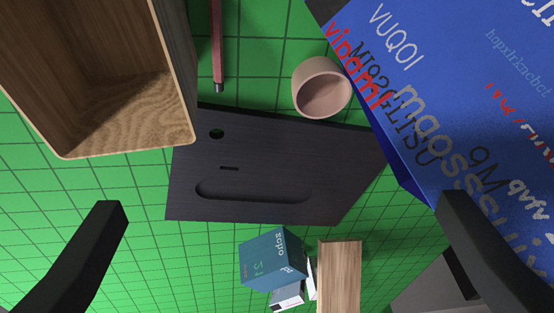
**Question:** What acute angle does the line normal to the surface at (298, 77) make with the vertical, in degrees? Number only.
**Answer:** 85

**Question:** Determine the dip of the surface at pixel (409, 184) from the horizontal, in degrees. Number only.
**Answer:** 0

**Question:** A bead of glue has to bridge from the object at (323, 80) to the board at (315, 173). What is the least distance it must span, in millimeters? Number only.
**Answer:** 19

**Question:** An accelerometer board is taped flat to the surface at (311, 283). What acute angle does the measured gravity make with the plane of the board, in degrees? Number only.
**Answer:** 1

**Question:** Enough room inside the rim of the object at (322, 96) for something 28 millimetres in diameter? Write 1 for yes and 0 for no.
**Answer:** 1

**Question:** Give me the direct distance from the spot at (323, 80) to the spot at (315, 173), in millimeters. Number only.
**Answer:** 111

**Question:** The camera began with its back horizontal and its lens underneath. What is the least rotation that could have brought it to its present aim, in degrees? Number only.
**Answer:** 49

